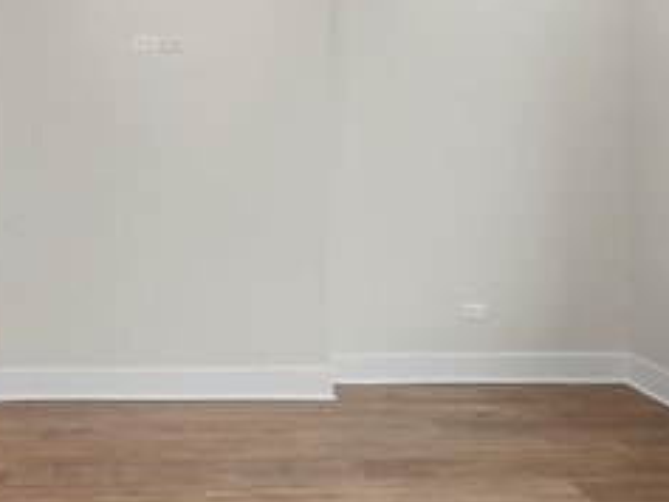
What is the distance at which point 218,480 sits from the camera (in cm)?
277

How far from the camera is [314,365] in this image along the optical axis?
146 inches

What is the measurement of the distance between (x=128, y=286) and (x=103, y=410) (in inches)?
23.6

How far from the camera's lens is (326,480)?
2856 mm

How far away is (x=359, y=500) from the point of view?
2.73 meters

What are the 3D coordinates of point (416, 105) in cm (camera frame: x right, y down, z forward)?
(40, -80, 394)

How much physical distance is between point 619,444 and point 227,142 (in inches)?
84.8

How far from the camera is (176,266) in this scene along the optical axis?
354 cm

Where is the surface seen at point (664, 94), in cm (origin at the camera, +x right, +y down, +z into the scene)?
(159, -82, 394)

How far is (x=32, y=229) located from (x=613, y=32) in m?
3.26

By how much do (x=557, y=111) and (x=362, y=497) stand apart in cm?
239

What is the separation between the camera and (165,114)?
343 centimetres

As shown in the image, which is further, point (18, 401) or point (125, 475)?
point (18, 401)

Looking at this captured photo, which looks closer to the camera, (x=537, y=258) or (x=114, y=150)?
(x=114, y=150)

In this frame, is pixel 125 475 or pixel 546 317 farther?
pixel 546 317

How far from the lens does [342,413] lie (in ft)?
11.7

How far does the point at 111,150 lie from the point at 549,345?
2562mm

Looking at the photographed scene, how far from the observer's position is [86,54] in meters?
3.30

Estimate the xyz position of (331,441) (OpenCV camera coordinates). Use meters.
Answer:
(-0.06, 0.79, 3.23)

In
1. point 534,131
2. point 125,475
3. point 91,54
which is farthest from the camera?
point 534,131

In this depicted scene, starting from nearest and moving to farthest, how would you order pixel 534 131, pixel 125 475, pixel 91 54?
pixel 125 475 → pixel 91 54 → pixel 534 131

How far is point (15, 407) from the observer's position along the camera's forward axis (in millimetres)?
3312

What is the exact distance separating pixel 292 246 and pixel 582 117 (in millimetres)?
1747
